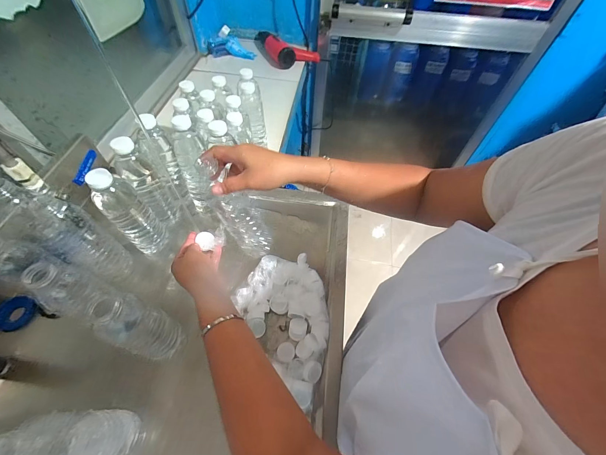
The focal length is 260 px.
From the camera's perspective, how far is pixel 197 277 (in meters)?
0.353

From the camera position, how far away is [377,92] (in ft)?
7.515

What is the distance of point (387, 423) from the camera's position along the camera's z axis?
0.656 feet

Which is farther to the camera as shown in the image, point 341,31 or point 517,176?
point 341,31

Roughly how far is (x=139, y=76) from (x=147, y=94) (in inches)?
2.04

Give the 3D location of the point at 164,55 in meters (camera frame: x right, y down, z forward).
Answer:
(-0.546, -0.676, 1.039)

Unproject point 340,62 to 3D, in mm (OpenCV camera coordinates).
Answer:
(276, -1218, 1959)

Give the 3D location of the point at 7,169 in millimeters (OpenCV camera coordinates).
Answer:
(-427, -83, 383)

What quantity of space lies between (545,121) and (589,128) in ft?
4.928

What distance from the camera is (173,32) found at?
1010 millimetres

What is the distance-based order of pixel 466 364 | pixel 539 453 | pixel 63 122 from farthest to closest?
1. pixel 63 122
2. pixel 466 364
3. pixel 539 453

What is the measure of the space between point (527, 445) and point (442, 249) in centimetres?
17.7

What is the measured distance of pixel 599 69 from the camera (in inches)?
43.26

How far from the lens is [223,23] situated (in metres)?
1.125

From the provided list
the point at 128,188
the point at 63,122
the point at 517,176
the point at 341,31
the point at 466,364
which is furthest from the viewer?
the point at 341,31

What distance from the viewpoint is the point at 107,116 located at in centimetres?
69.1

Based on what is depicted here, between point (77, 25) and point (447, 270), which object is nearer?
point (447, 270)

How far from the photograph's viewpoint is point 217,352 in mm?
303

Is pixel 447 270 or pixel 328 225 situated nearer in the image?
pixel 447 270

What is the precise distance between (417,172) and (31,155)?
72.7cm

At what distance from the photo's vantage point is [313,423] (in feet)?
1.299

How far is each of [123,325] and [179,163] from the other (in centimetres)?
32.2

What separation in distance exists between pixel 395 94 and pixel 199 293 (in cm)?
235.2
